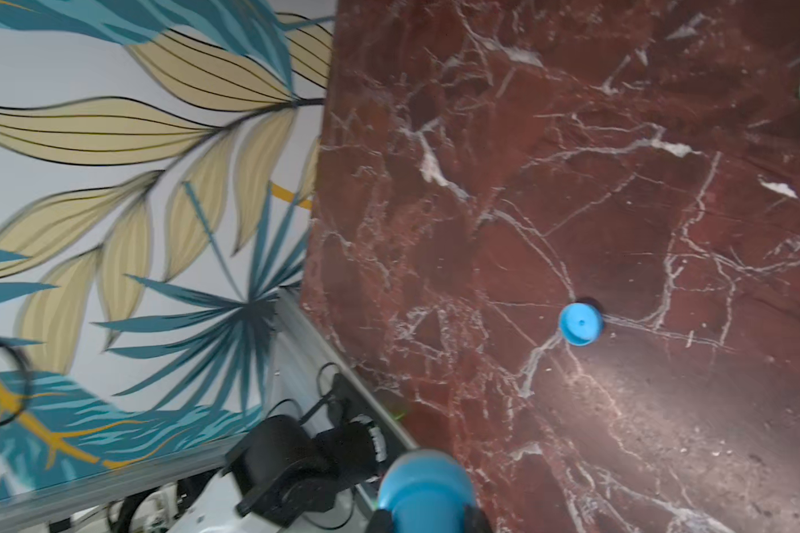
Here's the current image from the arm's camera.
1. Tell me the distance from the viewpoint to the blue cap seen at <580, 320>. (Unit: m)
0.258 m
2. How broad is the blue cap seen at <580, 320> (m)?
0.027 m
